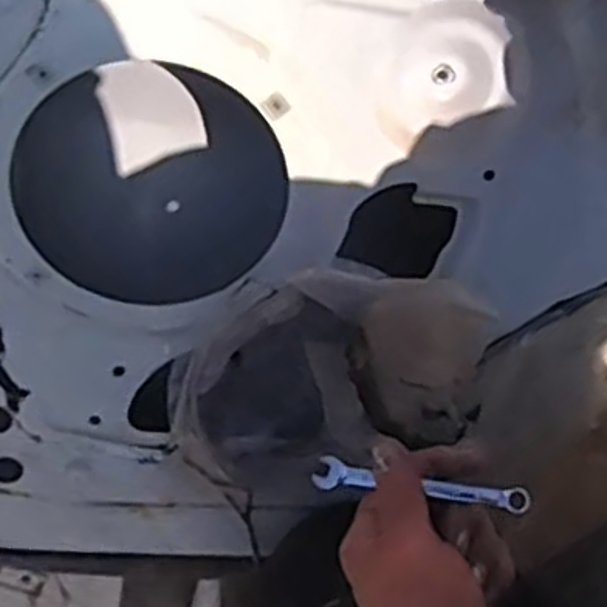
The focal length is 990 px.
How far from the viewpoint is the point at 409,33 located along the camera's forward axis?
0.515m

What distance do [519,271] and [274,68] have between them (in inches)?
7.45

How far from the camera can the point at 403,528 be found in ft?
1.674

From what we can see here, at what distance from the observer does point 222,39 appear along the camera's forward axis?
49.3 cm

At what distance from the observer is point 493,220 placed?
22.31 inches

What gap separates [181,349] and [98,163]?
0.144 meters

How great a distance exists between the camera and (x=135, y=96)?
0.605 metres

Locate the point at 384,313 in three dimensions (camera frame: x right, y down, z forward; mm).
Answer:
(46, 6, 551)

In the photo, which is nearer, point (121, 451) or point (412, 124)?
point (412, 124)

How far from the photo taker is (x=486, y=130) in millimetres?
554

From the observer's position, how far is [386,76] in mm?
527

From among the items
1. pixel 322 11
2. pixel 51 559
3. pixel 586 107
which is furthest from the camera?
pixel 51 559

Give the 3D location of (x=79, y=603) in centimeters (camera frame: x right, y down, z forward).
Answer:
(-17.3, 23.4, 78.6)

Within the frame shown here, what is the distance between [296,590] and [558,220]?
294 mm

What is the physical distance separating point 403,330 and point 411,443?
0.296 ft

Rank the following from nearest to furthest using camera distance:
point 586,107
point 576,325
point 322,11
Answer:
point 322,11 → point 586,107 → point 576,325

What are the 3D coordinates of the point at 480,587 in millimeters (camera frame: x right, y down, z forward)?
(93, 149, 511)

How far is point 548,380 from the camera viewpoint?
63.6cm

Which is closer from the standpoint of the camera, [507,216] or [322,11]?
[322,11]

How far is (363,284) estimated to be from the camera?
0.542m

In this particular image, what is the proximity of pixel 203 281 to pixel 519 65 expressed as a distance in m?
0.264

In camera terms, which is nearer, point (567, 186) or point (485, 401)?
point (567, 186)

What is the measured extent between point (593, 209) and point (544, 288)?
55mm
